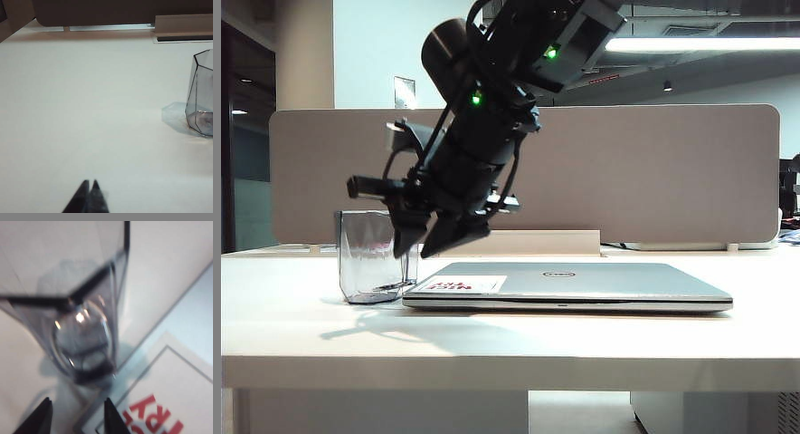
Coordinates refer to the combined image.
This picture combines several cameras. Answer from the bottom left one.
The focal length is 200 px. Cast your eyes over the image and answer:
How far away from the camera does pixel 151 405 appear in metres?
0.136

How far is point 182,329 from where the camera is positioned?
6.05 inches

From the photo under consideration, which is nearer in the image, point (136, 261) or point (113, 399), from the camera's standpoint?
point (113, 399)

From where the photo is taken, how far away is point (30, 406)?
16.0 cm

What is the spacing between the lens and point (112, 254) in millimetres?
211

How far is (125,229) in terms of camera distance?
22.2 cm

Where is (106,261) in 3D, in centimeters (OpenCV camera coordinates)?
(0.0, -6.8, 20.8)

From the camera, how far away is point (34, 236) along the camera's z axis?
0.227m

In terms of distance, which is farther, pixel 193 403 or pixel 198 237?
pixel 198 237

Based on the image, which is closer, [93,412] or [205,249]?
[93,412]

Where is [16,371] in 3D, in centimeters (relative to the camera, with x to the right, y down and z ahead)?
(-7.7, 3.8, 17.2)

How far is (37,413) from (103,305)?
4.79 inches

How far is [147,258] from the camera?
0.206 meters

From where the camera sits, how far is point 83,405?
0.519ft

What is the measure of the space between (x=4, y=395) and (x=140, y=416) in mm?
111

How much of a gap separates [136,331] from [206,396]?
70 mm

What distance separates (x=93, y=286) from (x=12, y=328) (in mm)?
87

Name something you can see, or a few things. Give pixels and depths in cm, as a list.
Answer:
- white sticker (161, 399): 13.8 cm
